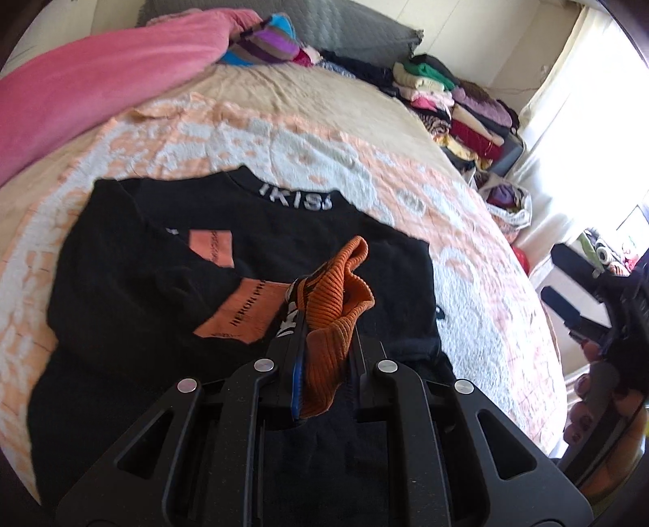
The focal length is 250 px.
<question>So how far away from us is point (252, 312) in this picture (centimeters)?</question>
<answer>15.5</answer>
<question>Next: depth of point (501, 352) minus depth of the black sweater at (134, 292). Give it in centimeters.</question>
<answer>13.5</answer>
<question>I'd like the distance from the camera to the white-lettered collar at (296, 199). Give it in centimeters.</question>
<answer>28.5</answer>
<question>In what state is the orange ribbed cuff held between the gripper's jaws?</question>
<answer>Pinched and bunched up</answer>
<question>farther from camera: point (310, 194) or point (314, 357)?</question>
<answer>point (310, 194)</answer>
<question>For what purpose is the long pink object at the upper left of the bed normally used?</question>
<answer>It is normally used to support the head or body while resting.</answer>
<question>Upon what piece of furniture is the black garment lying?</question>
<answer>On the bed</answer>
